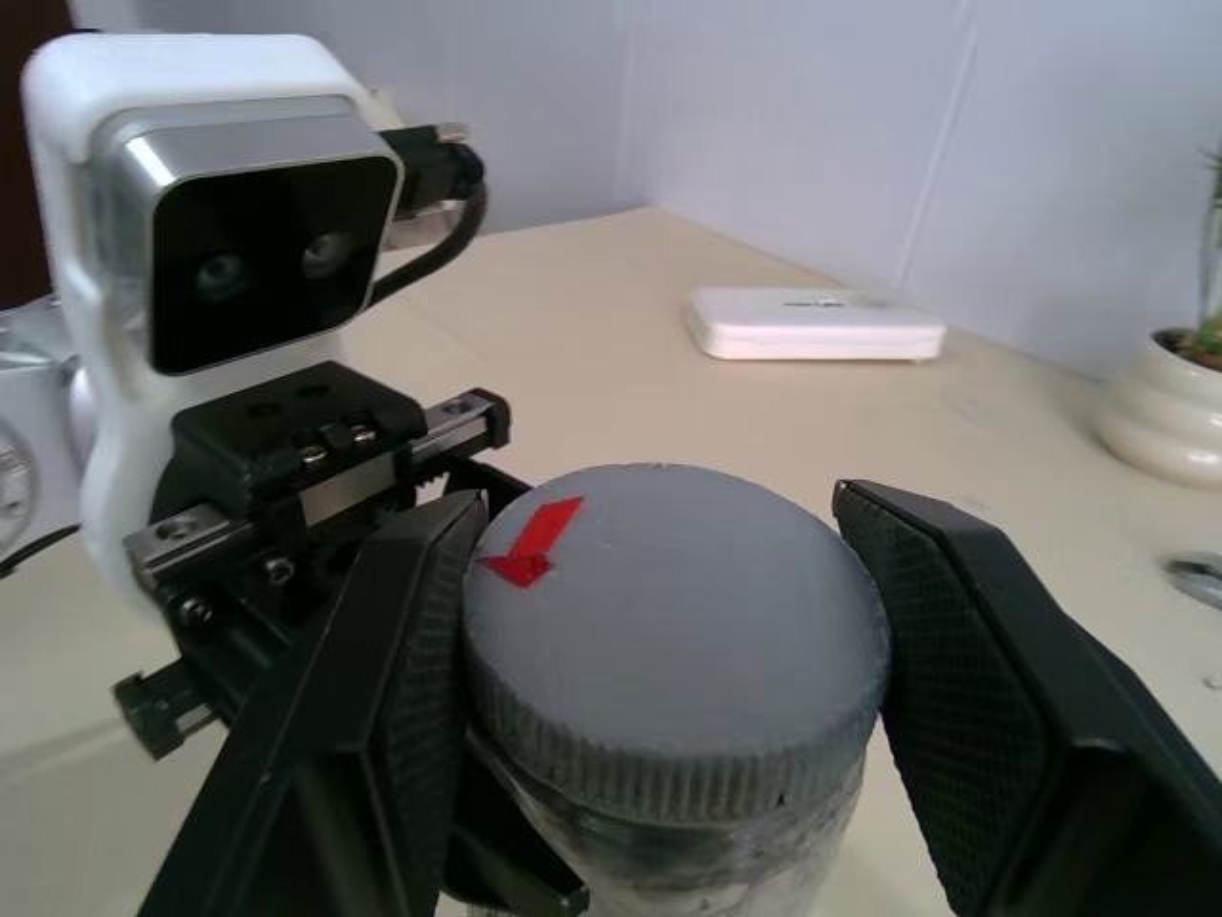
Input: 1 inch of clearance, enough for the grey lid?
1. No
2. Yes
Output: 1
Input: Estimate how far from the lens the grey lid is.
1. 3 inches
2. 2 inches
Output: 1
